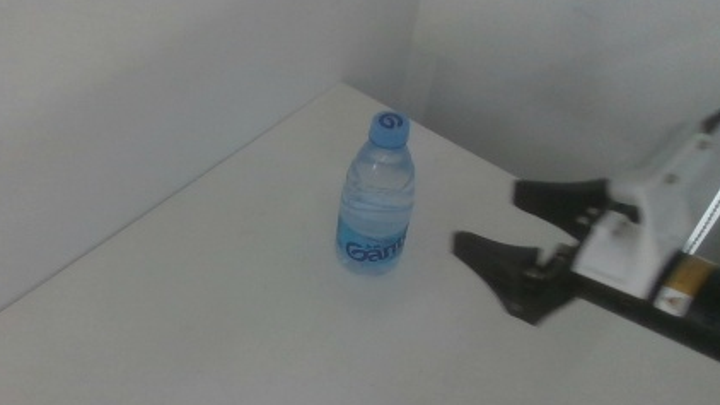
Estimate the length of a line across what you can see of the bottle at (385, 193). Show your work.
True size ≈ 6.1 cm
Opposite edges: (343, 186), (413, 198)
Size in pixels = √((413 - 343)² + (198 - 186)²) = 71 px
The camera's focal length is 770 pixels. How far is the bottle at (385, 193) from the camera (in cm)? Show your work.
Depth = focal length · true size / size in pixels = 770 · 6.1 / 71 = 66.2 cm
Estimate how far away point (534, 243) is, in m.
0.76
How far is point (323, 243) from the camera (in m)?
0.78
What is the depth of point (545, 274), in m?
0.52
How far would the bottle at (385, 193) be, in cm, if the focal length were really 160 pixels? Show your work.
Depth = focal length · true size / size in pixels = 160 · 6.1 / 71 = 13.7 cm
